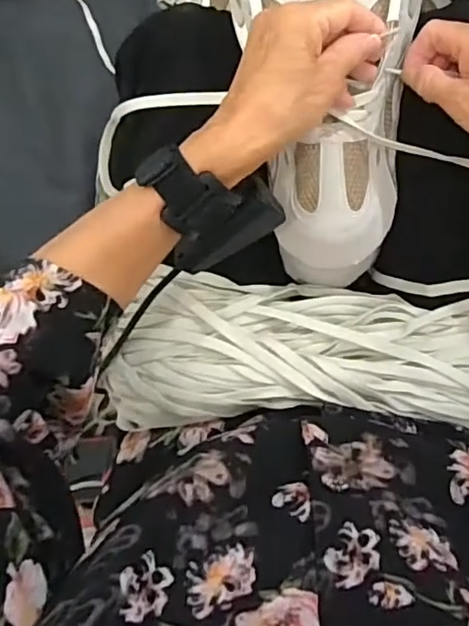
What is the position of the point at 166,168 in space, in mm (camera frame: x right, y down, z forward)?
(-34, -76, 295)

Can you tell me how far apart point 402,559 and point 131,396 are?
0.236 meters

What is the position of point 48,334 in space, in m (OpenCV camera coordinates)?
(-0.088, 0.007, 0.303)

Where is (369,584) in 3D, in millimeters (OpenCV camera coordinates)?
(57, 108, 258)

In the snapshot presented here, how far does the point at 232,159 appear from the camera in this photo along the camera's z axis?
299 millimetres

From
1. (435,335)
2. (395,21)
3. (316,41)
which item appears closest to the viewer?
(316,41)

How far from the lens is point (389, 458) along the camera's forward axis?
328mm

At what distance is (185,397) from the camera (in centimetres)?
42.6

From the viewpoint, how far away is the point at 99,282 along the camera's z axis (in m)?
0.307

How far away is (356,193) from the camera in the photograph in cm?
37.9

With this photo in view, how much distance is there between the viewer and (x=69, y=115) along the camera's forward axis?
74.9cm

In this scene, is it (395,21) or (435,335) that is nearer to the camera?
(395,21)

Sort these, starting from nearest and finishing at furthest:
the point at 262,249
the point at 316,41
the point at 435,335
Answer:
the point at 316,41, the point at 435,335, the point at 262,249

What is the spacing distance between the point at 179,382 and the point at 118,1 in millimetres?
548

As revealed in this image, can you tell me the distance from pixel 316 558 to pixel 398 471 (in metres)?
0.072

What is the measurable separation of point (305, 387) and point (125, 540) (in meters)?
0.164

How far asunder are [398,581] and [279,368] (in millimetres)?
169

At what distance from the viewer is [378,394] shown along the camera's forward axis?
1.296 feet

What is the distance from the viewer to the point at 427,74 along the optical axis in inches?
12.97

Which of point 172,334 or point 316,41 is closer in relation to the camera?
point 316,41

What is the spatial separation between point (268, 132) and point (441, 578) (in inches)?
8.49

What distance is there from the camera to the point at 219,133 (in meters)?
0.297

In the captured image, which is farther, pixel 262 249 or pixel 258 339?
pixel 262 249
